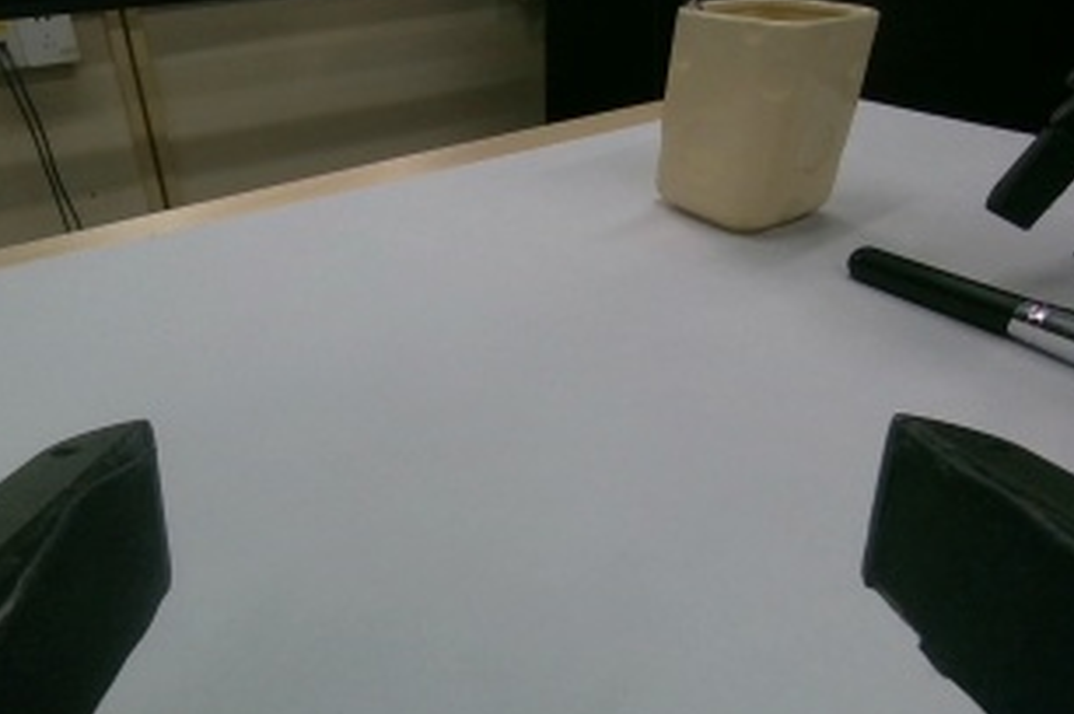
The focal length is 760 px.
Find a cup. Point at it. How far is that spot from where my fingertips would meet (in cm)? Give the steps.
Where the fingertips would meet: pixel (506, 450), depth: about 11.4 cm
Cup: pixel (767, 68), depth: about 36.9 cm
Ahead = object depth - fingertip depth = 36.9 - 11.4 = 25.5 cm
Right of the fingertips: about 15.0 cm
Down from the fingertips: about -17.0 cm
Distance = sqrt(ahead^2 + right^2 + down^2) = sqrt(25.5^2 + 15.0^2 + (-17.0)^2) = 34.1 cm
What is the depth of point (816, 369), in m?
0.310
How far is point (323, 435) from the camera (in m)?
0.279
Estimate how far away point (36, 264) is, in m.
0.408
